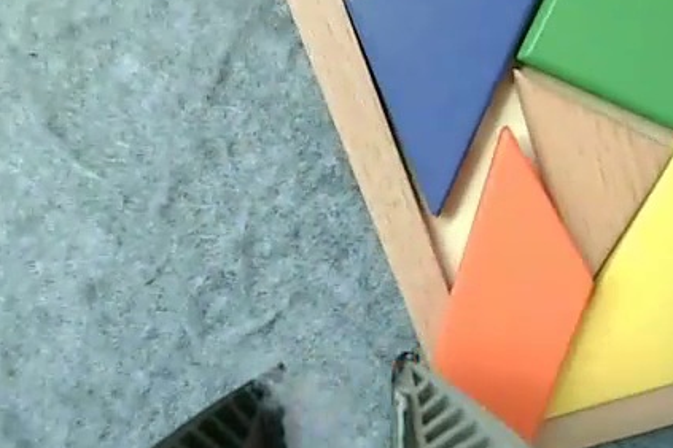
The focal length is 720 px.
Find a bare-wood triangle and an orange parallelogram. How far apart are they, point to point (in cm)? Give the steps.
Bare-wood triangle: pixel (592, 173), depth ≈ 14.3 cm
Orange parallelogram: pixel (519, 285), depth ≈ 14.9 cm
Difference in the image plane ≈ 2.5 cm
Depth difference = 14.9 - 14.3 = 0.6 cm
Straight-line distance = √(difference in the image plane² + depth difference²) = √(2.5² + 0.6²) = 2.6 cm
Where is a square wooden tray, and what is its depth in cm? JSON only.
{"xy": [318, 46], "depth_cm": 14.2}
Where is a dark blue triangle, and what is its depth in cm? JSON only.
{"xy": [457, 30], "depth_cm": 13.8}
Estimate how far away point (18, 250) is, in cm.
17.0
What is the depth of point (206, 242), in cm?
16.4
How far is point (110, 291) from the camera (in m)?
0.170
